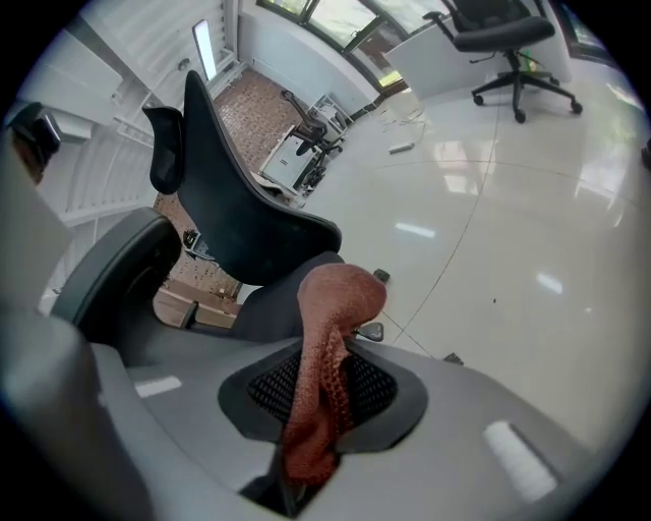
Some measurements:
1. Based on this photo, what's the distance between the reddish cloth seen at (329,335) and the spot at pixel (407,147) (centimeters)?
about 122.9cm
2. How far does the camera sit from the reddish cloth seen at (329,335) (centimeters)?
about 9.0cm
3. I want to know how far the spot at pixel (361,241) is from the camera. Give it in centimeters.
about 84.7cm
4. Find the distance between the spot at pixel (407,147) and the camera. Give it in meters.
about 0.828m
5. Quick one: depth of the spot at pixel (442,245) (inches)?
about 19.1in
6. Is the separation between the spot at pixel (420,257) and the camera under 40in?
yes
